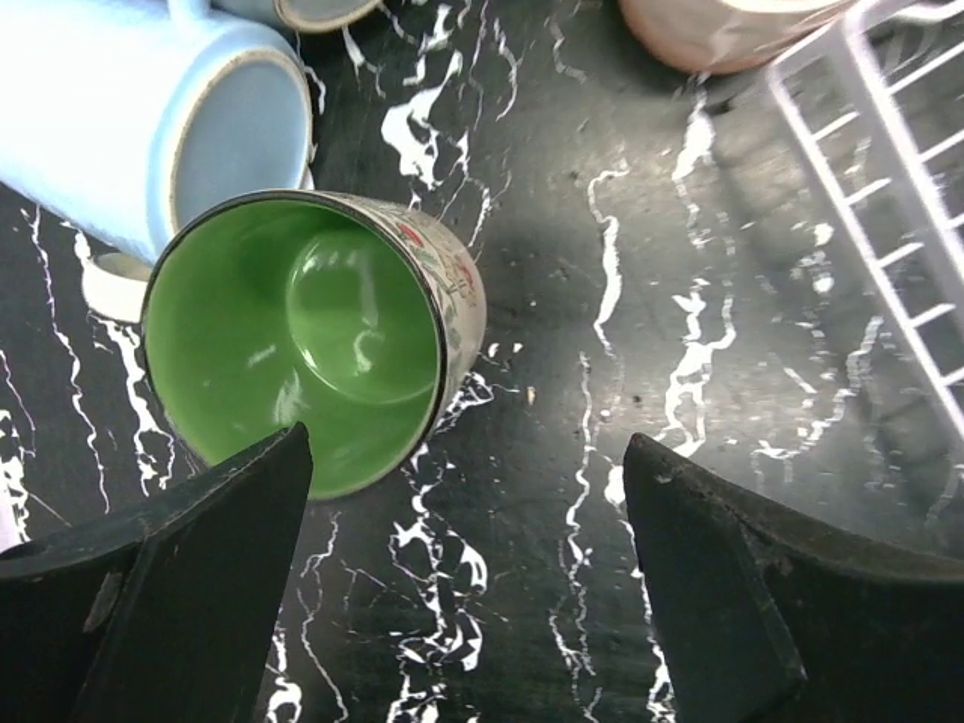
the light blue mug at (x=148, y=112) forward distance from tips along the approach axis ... 9.7 cm
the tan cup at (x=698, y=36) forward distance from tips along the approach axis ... 13.3 cm
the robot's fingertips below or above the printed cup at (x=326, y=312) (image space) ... below
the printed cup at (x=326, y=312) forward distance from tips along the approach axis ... 11.5 cm
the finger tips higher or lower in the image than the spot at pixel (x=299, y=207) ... lower
